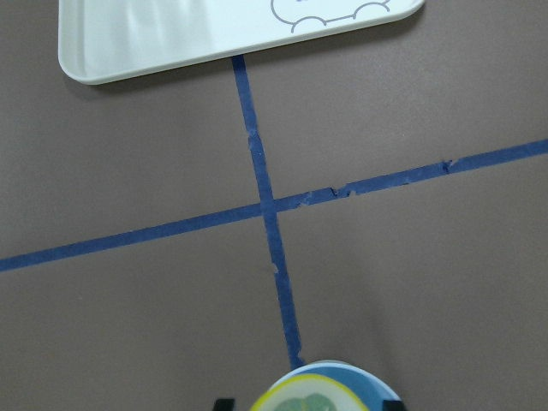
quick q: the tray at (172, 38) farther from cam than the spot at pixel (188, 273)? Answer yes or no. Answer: Yes
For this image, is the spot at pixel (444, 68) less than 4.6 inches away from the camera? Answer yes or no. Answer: No
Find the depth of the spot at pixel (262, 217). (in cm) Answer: 28.5 centimetres
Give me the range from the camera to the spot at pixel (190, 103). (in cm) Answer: 31.5 centimetres
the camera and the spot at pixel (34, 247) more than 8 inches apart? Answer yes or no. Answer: Yes
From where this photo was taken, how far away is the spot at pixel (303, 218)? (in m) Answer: 0.281 metres
